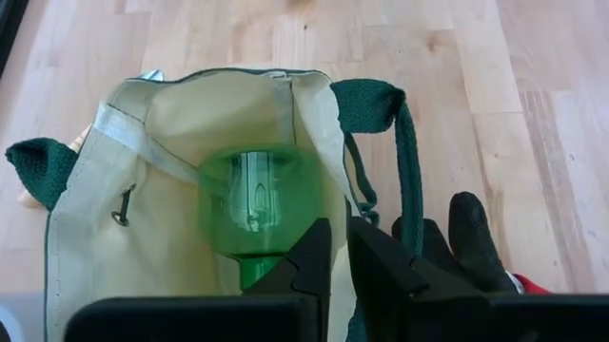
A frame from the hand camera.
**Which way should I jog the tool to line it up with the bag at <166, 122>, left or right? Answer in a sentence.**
Relative to the end effector, the bag at <166, 122> falls on the left.

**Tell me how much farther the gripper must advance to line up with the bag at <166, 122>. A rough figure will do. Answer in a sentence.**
Along where the gripper points, the separation between its tips and the bag at <166, 122> is 7 cm.

